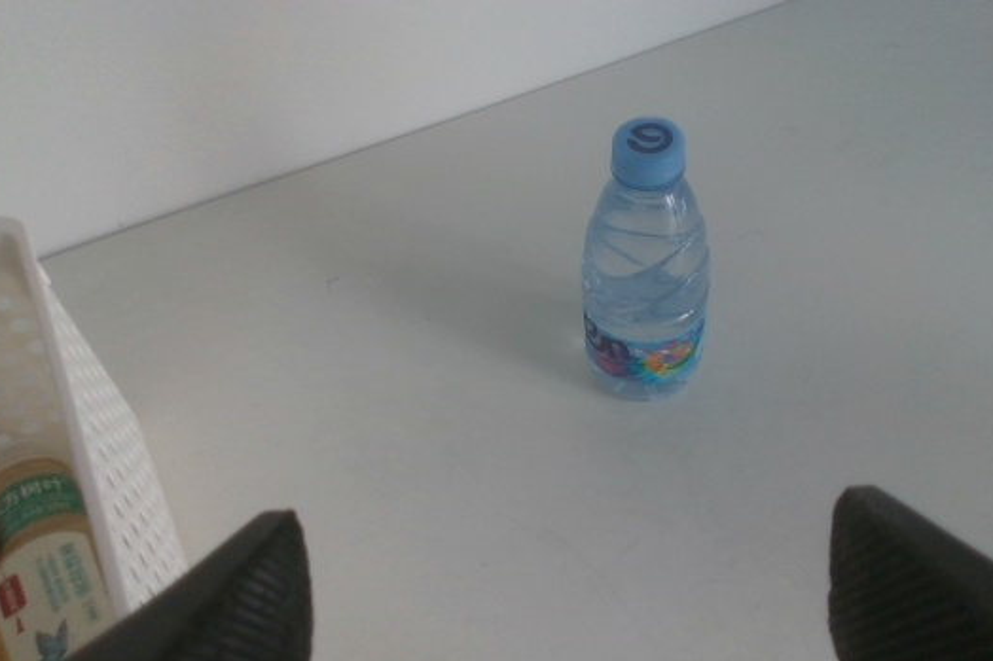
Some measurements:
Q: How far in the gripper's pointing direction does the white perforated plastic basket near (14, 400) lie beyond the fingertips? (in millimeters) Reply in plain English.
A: The fingertips would draw level with the white perforated plastic basket near (14, 400) after a forward move of 287mm.
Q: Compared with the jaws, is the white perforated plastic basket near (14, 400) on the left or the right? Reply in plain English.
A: Relative to the end effector, the white perforated plastic basket near (14, 400) falls on the left.
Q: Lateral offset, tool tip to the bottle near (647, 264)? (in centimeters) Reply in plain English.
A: The off-center distance of the bottle near (647, 264) from the gripper centerline is 4.0cm to the right.
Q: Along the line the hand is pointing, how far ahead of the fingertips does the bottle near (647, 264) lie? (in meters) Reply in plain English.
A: Ignoring sideways offset, the bottle near (647, 264) is ahead of the fingertips along the gripper's axis by 0.277m.
